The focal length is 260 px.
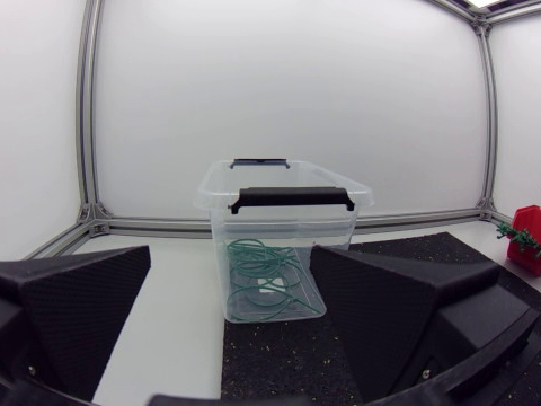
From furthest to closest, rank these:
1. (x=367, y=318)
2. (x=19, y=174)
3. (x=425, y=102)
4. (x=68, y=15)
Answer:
1. (x=425, y=102)
2. (x=68, y=15)
3. (x=19, y=174)
4. (x=367, y=318)

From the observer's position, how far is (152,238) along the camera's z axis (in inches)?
22.22

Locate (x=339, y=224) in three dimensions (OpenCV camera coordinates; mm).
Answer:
(75, 24, 269)

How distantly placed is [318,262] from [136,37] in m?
0.67

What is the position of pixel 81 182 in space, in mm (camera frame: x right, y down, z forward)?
(-472, -46, 516)

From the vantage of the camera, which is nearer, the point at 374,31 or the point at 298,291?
the point at 298,291

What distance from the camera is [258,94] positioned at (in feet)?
1.86

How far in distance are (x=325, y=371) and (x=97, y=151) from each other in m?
0.67

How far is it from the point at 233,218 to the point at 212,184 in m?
0.09

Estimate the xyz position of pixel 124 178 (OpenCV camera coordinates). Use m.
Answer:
(-0.370, -0.058, 0.573)

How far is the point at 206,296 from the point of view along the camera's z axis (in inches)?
14.64

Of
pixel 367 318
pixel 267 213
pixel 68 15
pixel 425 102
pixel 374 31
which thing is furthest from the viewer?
pixel 425 102

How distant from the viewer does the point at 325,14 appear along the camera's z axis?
1.730ft

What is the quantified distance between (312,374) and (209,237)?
0.43 m

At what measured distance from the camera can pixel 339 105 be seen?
601 millimetres

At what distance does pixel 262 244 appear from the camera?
264mm

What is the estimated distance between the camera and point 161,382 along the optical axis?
20.0 cm

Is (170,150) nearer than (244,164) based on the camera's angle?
No

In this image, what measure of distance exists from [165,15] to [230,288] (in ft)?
2.09

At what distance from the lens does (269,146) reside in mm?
604

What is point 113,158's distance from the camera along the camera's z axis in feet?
1.82

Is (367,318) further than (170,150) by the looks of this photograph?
No

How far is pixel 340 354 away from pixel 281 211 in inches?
7.24
